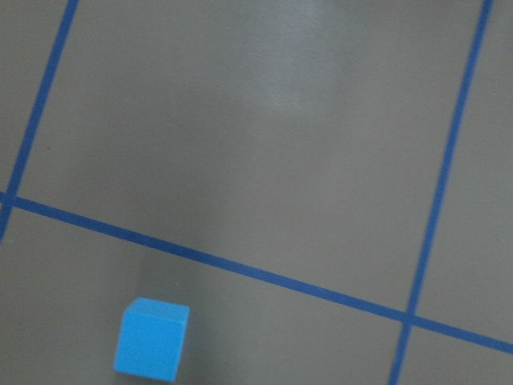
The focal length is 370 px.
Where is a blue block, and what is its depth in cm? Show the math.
Pixel: (154, 325)
Opposite edges: (120, 332), (182, 344)
Size in the image = √((182 - 120)² + (344 - 332)²) = 63 px
Real size ≈ 4.7 cm
Distance from the camera = focal length · real size / size in the image = 370 · 4.7 / 63 = 27.6 cm
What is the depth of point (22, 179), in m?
0.32
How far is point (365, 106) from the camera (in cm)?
34.2
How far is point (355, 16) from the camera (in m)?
0.35
